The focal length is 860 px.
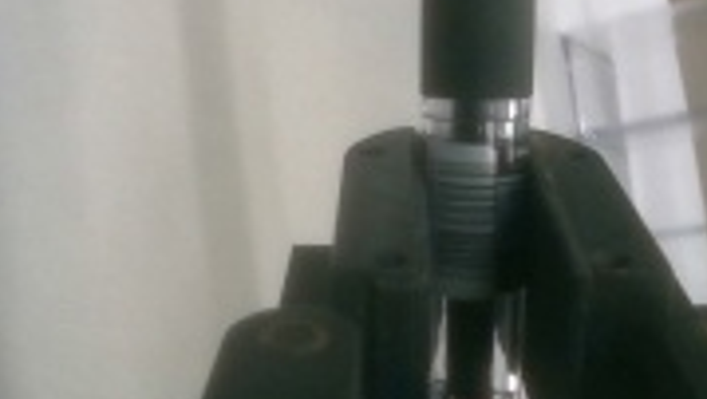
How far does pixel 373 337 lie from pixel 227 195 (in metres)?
0.10

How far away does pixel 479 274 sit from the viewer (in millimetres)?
95

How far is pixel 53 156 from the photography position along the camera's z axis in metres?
0.14

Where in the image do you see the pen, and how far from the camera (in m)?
(471,5), 0.092 m

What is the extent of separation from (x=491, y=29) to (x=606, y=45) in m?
0.25

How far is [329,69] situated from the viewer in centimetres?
20.5

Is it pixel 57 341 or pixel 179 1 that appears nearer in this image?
pixel 57 341

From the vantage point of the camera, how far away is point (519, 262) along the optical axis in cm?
9.6

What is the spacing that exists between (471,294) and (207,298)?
0.08m

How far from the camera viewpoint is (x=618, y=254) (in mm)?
77

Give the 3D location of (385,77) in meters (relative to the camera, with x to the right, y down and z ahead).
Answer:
(0.009, -0.032, 0.224)

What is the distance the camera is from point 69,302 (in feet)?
0.46

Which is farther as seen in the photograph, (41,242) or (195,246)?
(195,246)

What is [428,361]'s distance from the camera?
76 millimetres

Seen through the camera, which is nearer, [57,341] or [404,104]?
[57,341]

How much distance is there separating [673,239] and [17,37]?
24.3 centimetres

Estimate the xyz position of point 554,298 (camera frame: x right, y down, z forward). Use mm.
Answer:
(20, 9, 83)

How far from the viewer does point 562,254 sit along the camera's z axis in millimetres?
80
